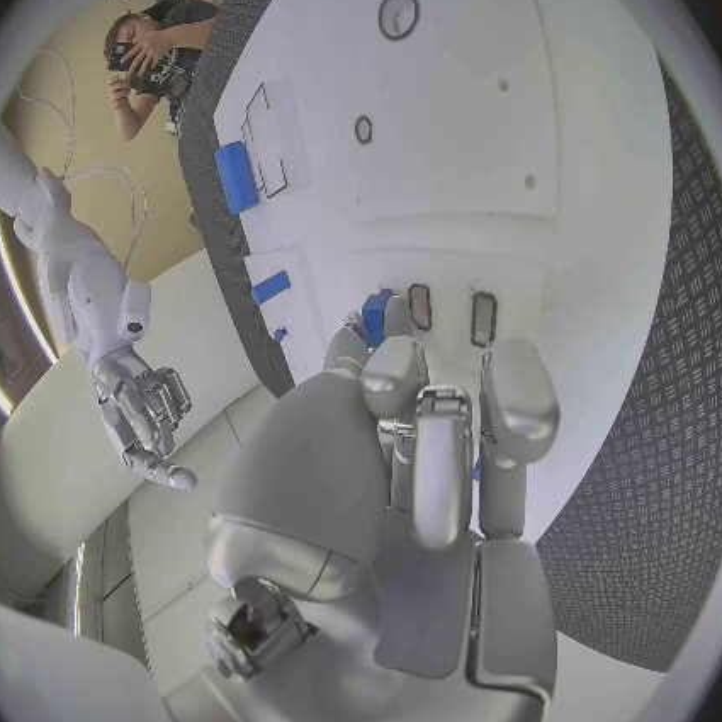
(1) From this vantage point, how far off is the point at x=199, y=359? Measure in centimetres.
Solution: Its depth is about 124.9 cm.
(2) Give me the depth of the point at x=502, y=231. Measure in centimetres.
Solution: 8.2 cm from the camera.
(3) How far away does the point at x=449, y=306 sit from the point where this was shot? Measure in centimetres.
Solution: Roughly 11.7 cm.
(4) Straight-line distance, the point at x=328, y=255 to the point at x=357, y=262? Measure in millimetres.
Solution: About 33 mm apart.
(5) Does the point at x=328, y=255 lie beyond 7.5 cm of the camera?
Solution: Yep
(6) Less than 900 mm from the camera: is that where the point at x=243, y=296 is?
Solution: Yep
